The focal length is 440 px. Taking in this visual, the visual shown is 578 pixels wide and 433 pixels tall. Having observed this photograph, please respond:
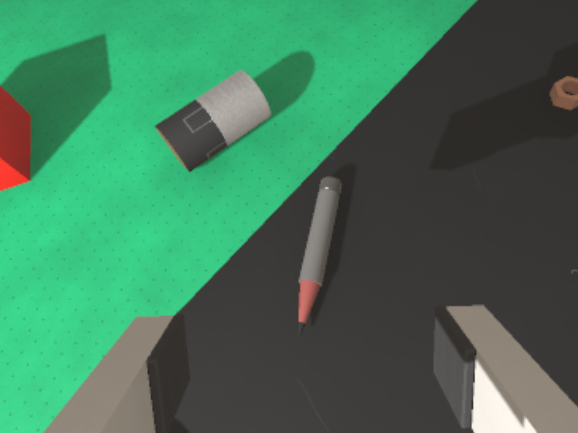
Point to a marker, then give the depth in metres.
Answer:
(318,246), 0.218 metres

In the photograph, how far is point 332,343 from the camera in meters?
0.206

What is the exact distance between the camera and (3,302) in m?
0.250

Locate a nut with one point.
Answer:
[572,88]

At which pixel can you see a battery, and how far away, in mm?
[215,119], 248 mm

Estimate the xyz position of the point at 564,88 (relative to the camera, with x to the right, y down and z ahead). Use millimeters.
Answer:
(161, -75, 247)

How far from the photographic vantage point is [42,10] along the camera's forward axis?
0.380 meters

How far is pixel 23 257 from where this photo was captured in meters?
0.261

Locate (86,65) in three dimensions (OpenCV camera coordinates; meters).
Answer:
(-0.153, -0.115, 0.335)

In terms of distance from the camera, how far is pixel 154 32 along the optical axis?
34.0cm

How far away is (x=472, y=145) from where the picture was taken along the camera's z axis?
0.799 ft

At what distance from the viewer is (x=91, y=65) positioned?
0.334m

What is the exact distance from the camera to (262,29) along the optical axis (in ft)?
1.054

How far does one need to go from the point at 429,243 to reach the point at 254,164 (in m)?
0.112
